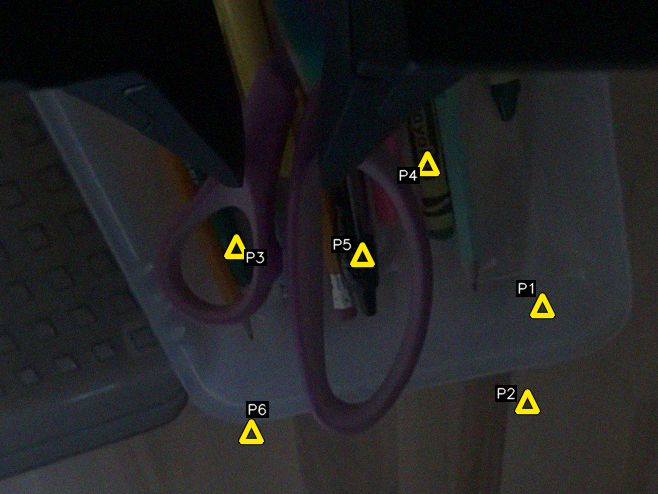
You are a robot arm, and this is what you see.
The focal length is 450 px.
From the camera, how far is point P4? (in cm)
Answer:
Approximately 12.9 cm.
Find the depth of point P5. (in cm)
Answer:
Approximately 13.5 cm.
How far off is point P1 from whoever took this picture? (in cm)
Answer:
Approximately 14.3 cm.
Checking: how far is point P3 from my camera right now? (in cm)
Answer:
Approximately 13.7 cm.
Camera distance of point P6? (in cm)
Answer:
Approximately 17.7 cm.
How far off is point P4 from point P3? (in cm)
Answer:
Approximately 6.2 cm.
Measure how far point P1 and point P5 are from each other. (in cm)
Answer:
Approximately 6.1 cm.
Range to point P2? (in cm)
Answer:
Approximately 15.7 cm.
